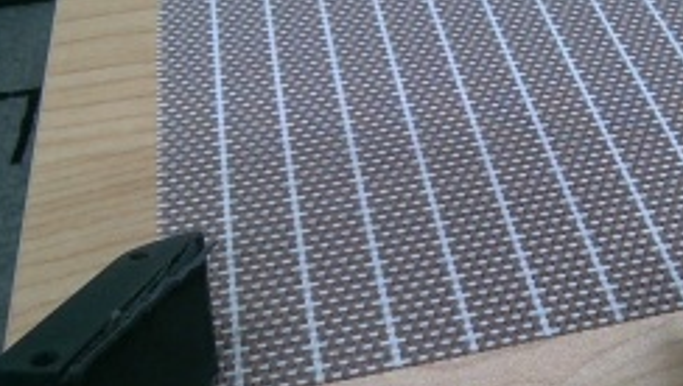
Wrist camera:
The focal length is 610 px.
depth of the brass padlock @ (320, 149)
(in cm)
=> No brass padlock visible.
Find the placemat and give the pixel.
=> (522, 107)
camera to the surface at (536, 183) distance pls
(in cm)
=> 11.6
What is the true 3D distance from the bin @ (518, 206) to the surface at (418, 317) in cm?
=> Not in the image.
Measure the surface at (46, 225) to the surface at (328, 227), straight line. (in cm)
=> 5.4
